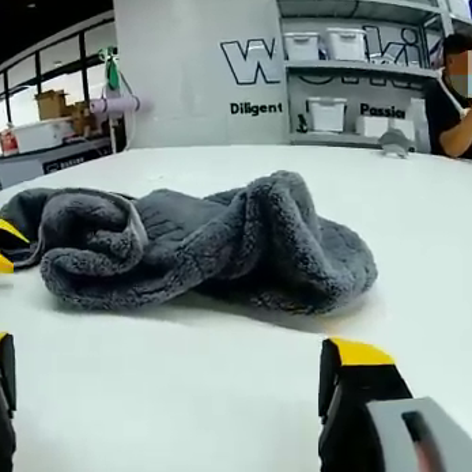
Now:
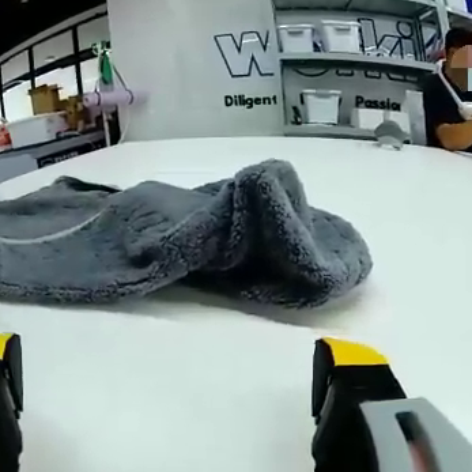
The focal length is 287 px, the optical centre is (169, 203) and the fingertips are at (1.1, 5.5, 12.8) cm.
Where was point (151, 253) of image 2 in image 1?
[167, 263]
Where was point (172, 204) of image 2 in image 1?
[184, 213]
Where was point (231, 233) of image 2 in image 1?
[244, 242]
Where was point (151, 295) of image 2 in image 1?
[167, 303]
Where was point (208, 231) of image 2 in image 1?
[222, 241]
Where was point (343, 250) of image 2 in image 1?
[350, 260]
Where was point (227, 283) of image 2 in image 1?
[239, 291]
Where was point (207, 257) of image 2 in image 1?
[221, 265]
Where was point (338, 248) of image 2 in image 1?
[344, 257]
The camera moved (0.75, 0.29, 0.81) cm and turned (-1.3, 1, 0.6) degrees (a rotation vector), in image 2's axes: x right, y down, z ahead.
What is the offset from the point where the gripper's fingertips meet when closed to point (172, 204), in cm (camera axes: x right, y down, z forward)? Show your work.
Same point in image 1: (184, 213)
Lens distortion: small
Corrected for the turn = (184, 213) rotated by (1.3, -1, -0.6) degrees = (179, 206)
Parallax in x = 179 − 172 = 7 px, too small to triangulate
Depth ≈ 24.9 cm
Right of the camera = (x − centre x) × depth / focal length = (172 − 169) × 24.9 / 287 = 0.3 cm
Down from the camera = (y − centre y) × depth / focal length = (204 − 203) × 24.9 / 287 = 0.1 cm
From the fingertips = (right, down, depth) − fingertips = (0.3, 0.1, 24.9) − (1.1, 5.5, 12.8) = (-0.8, -5.4, 12.1) cm
Would closing now pinch that exact spot? no
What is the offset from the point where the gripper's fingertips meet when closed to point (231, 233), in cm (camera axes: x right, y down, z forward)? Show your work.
Same point in image 1: (244, 242)
Lens distortion: small
Corrected for the turn = (244, 242) rotated by (1.3, -1, -0.6) degrees = (239, 234)
Parallax in x = 239 − 231 = 8 px, too small to triangulate
Depth ≈ 18.3 cm
Right of the camera ≈ 4.1 cm
Down from the camera ≈ 2.0 cm
From the fingertips = (right, down, depth) − fingertips = (4.1, 2.0, 18.3) − (1.1, 5.5, 12.8) = (3.0, -3.5, 5.5) cm
Would closing now pinch that exact spot? no
